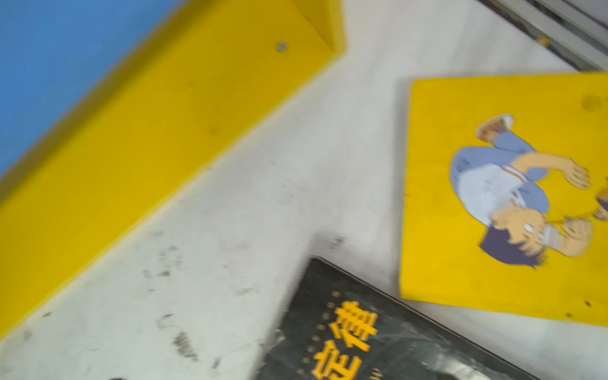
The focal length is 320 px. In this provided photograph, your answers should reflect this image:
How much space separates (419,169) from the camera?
22.7 cm

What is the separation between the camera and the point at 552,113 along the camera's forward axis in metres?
0.215

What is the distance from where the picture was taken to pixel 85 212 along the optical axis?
0.292 meters

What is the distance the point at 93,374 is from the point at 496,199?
358 mm

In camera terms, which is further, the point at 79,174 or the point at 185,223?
the point at 79,174

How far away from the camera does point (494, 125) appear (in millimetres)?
221

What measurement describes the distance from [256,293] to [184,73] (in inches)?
7.95

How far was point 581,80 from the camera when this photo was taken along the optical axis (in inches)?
8.46

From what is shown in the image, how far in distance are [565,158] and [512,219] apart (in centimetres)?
4.6

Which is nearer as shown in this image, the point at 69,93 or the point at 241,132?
the point at 69,93

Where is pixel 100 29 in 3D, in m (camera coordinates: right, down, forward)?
(-0.100, -0.073, 0.151)

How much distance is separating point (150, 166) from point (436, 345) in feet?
0.872

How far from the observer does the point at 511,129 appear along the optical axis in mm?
218

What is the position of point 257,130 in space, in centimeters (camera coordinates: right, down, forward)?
(-4.2, -4.9, 28.1)

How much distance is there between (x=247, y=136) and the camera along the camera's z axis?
0.281 meters

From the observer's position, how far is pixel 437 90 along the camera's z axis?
231mm

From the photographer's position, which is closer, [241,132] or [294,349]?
[294,349]
